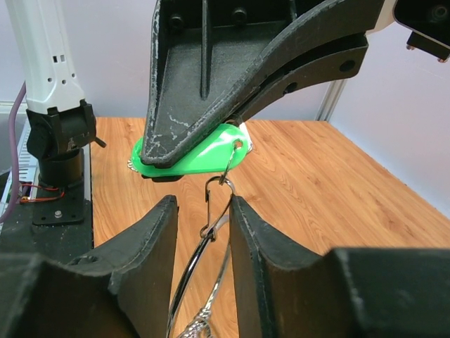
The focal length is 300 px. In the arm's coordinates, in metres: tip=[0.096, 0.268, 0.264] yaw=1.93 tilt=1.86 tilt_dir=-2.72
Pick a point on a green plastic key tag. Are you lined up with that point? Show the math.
Green plastic key tag: pixel (206, 158)
Where the gripper would land if lowered straight down: (192, 203)
Error right in the picture ≈ 0.001 m
Error up in the picture ≈ -0.014 m (measured parallel to the ground, though from here the point appears above the landing spot)
Picture right, in the arm's axes = (cos(yaw), sin(yaw)) = (cos(1.93), sin(1.93)) = (-0.352, 0.936)
Picture up, in the arm's axes = (-sin(yaw), cos(yaw)) = (-0.936, -0.352)
Move = error right × picture right + error up × picture up = 0.001 × (-0.352, 0.936) + (-0.014) × (-0.936, -0.352) = (0.013, 0.006) m
Goal = tip + move = (0.096, 0.268) + (0.013, 0.006) = (0.109, 0.274) m
Distance to move = √(0.013² + 0.006²) = 0.014 m
Lined up (within 0.02 m)? 0.014 < 0.02, so yes
